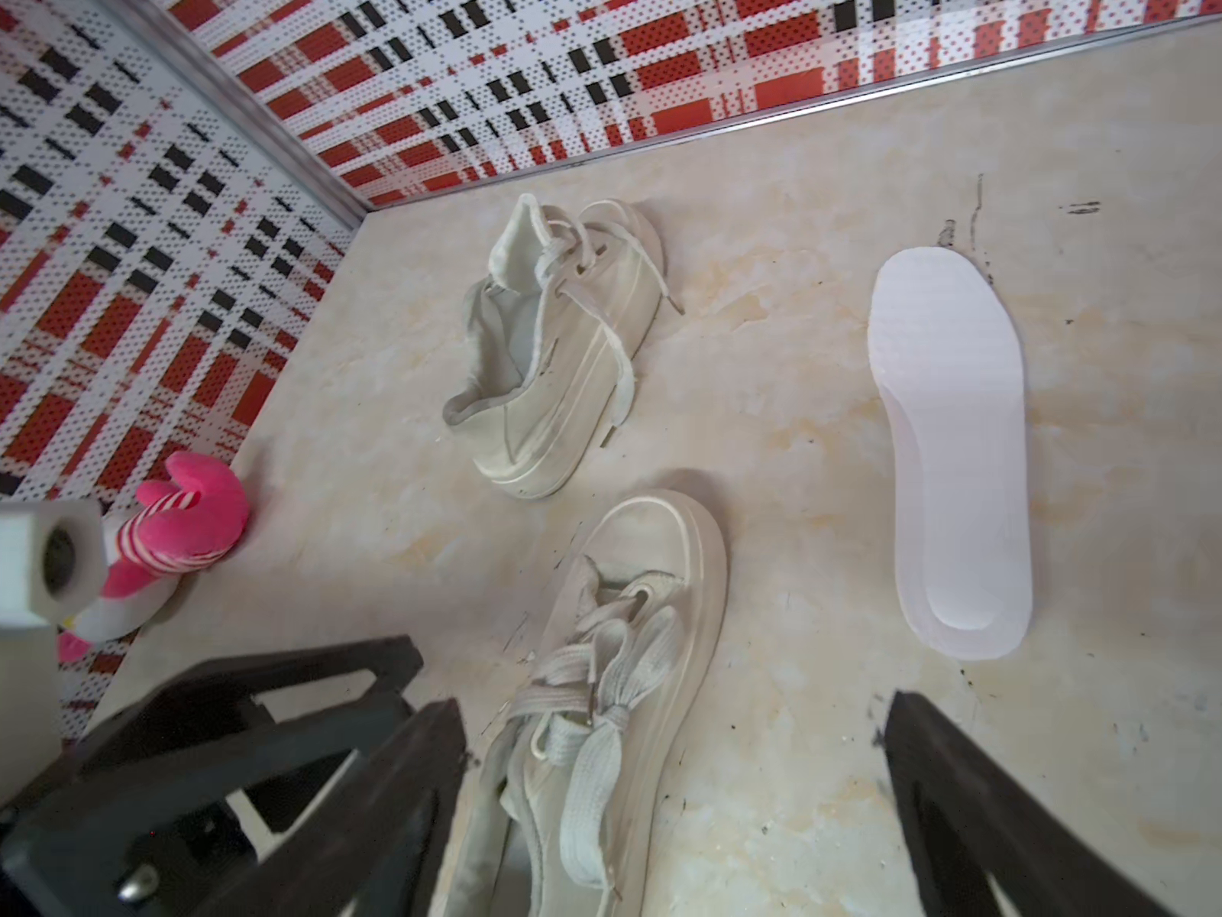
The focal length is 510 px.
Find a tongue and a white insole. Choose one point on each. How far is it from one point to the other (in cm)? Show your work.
Tongue: pixel (517, 253), depth ~ 34.8 cm
White insole: pixel (939, 335), depth ~ 32.0 cm
Gap across the image ~ 27.8 cm
Depth gap = 34.8 - 32.0 = 2.8 cm
Distance = sqrt(gap across the image**2 + depth gap**2) = sqrt(27.8**2 + 2.8**2) = 27.9 cm
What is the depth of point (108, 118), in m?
0.547
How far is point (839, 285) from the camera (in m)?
0.371
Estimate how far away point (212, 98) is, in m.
0.610
